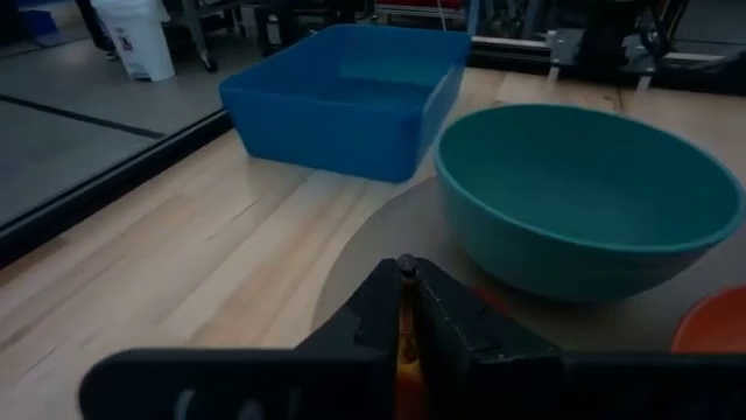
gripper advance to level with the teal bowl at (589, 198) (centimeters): 14.7
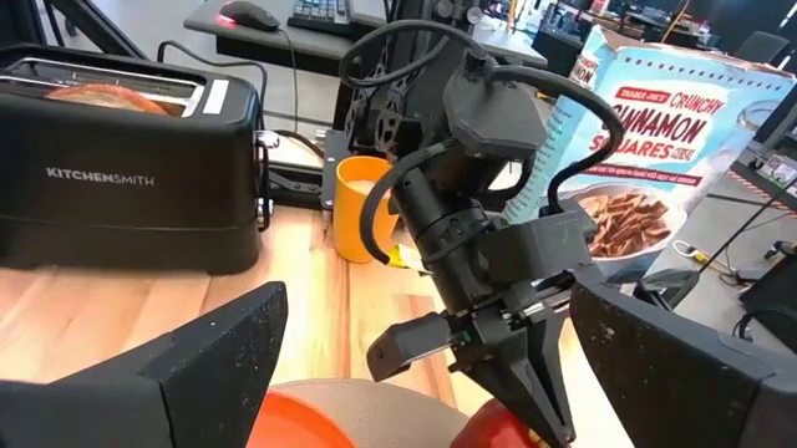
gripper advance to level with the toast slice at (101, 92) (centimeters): 22.8
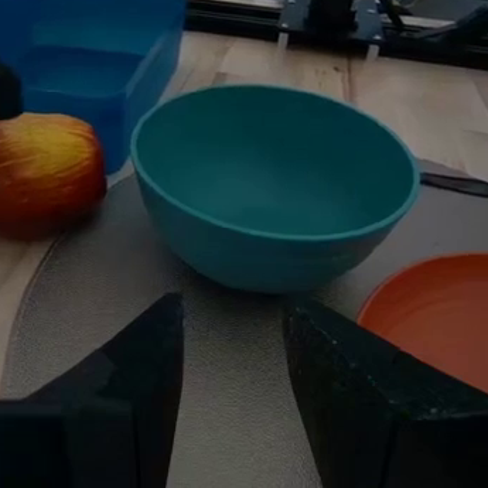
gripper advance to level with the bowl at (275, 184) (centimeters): 20.1
